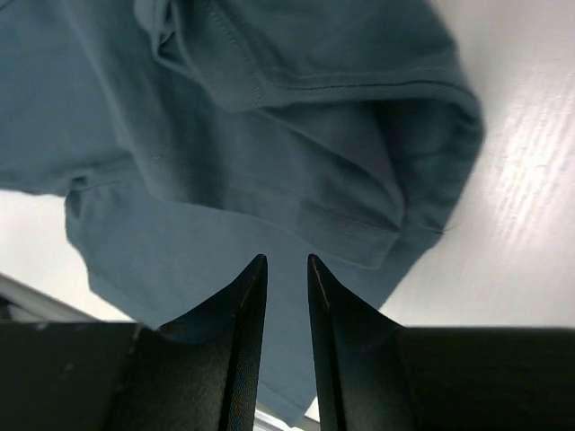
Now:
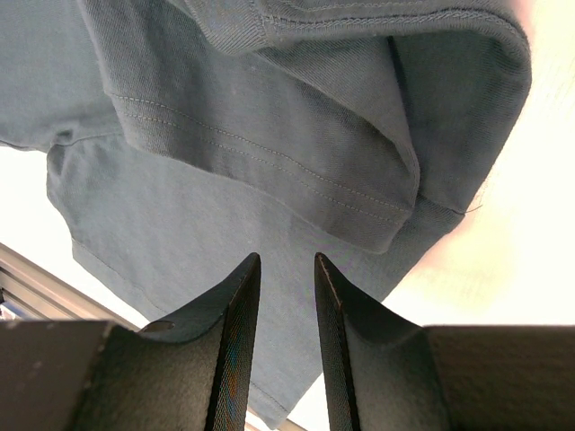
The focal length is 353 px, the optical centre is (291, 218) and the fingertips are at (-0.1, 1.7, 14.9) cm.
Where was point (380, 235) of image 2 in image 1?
[374, 253]
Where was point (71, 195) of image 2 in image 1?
[89, 234]
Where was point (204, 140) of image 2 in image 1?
[216, 184]
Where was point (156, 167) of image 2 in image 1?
[169, 205]
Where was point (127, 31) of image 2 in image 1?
[144, 100]
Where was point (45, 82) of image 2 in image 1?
[57, 134]
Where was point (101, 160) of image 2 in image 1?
[116, 202]
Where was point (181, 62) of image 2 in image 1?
[192, 120]
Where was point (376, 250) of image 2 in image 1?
[372, 266]
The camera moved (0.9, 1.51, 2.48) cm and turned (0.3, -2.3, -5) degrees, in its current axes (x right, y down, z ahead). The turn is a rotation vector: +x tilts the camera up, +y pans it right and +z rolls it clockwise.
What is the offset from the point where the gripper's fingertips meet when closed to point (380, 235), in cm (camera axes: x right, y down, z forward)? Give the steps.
In image 1: (374, 253)
Lens distortion: small
Without the rotation = (374, 253) rotated by (-0.3, 2.3, 5) degrees = (386, 263)
Disparity in y = 263 - 235 = 28 px
Pixels from centre = 263 - 218 = 45 px
Depth = (focal length * move down - pixels from centre * move ahead) / disparity = (353 * 1.51 - 45 * 2.48) / 28 = (533.03 - 111.6) / 28 = 421.43 / 28 = 15.1 cm
Right of the camera = (x - centre x) * depth / focal length = (380 - 291) * 15.1 / 353 = 3.8 cm
Down from the camera = (y - centre y) * depth / focal length = (235 - 218) * 15.1 / 353 = 0.7 cm
From the fingertips = (right, down, depth) - fingertips = (3.8, 0.7, 15.1) - (-0.1, 1.7, 14.9) = (3.9, -1.0, 0.2) cm
Between the fingers? maybe
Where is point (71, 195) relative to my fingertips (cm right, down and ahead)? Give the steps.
In image 1: (89, 234)
Lens distortion: small
Without the rotation = (89, 234) rotated by (-0.3, 2.3, 5) degrees = (107, 219)
Disparity in x = 107 - 71 = 36 px
Pixels from centre = 107 - 291 = -184 px
Depth = (focal length * move right - pixels from centre * move ahead) / disparity = (353 * 0.9 - (-184) * 2.48) / 36 = (317.7 - (-456.32)) / 36 = 774.02 / 36 = 21.5 cm
Right of the camera ~ -13.6 cm
Down from the camera ~ -1.4 cm
From the fingertips = (right, down, depth) - fingertips = (-13.6, -1.4, 21.5) - (-0.1, 1.7, 14.9) = (-13.5, -3.1, 6.6) cm
Between the fingers? no
